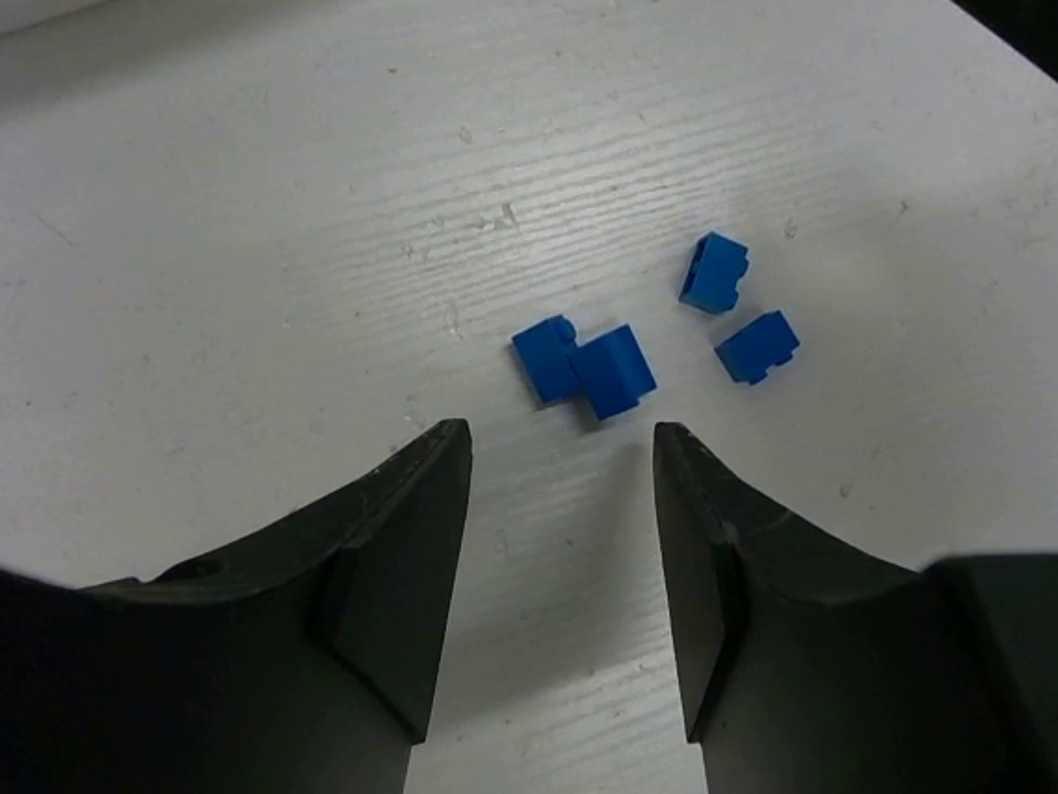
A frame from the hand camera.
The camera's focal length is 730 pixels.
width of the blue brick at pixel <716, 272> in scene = 1cm
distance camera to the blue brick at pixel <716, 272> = 16cm
